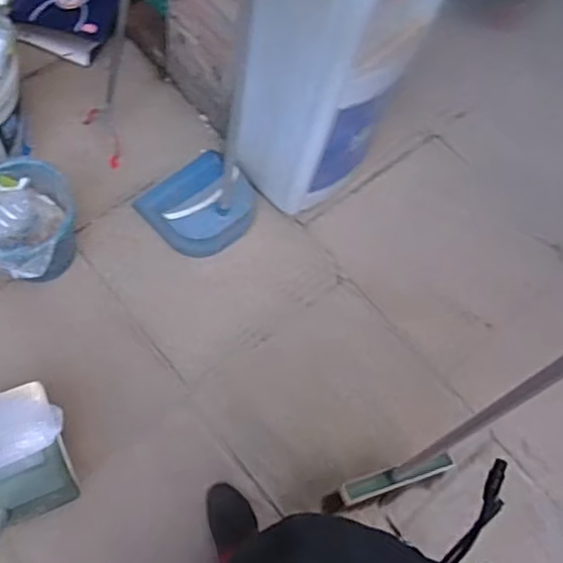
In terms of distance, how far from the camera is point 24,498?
1.060 meters

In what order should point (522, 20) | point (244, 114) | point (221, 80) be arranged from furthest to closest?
point (522, 20)
point (221, 80)
point (244, 114)

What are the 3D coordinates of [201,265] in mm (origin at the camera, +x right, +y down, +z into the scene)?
(-211, -38, 1552)

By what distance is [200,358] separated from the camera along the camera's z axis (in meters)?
1.446

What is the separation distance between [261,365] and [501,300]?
27.86 inches

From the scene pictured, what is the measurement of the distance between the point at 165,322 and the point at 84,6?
91.1 cm

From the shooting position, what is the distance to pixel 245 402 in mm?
1411

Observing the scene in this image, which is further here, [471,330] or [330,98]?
[471,330]

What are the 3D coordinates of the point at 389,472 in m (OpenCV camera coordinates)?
(0.189, 0.348, 1.153)

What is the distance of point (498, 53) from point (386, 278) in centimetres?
78.0

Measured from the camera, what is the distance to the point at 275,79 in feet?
4.209

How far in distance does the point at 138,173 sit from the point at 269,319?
527mm

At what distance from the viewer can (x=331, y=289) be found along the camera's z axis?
1581 mm

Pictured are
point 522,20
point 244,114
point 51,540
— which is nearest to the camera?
point 51,540

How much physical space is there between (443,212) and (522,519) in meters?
0.795

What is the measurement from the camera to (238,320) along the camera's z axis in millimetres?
1504

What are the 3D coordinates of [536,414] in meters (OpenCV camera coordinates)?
(0.615, 0.330, 1.623)

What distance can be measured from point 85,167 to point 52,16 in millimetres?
478

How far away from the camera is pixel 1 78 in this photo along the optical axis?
123.2cm

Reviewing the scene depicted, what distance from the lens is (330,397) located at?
1490 mm

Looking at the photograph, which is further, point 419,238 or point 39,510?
point 419,238

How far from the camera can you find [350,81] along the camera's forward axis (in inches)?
47.77

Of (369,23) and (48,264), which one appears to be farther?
(48,264)
